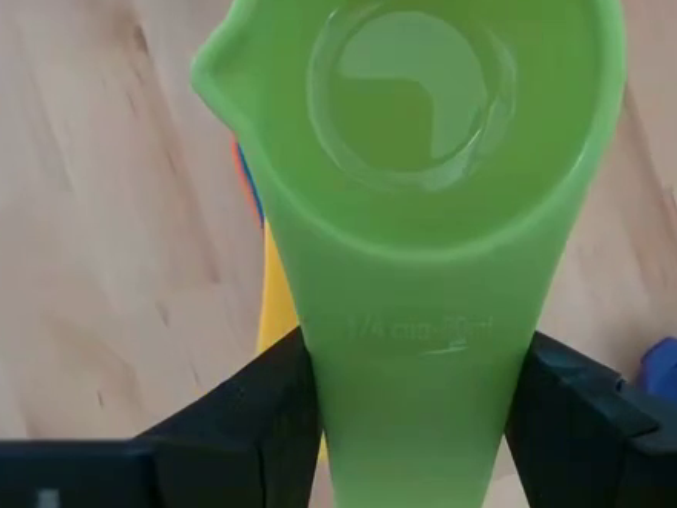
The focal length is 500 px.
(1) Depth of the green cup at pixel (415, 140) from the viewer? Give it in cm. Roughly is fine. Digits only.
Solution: 9
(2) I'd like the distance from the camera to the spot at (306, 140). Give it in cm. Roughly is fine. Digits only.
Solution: 9
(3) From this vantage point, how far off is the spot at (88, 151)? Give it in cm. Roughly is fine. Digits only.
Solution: 21
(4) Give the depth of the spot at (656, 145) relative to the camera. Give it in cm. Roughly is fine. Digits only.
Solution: 20
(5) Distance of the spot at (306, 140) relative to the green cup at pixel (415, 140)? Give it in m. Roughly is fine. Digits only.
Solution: 0.02
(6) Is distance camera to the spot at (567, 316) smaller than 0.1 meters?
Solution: no
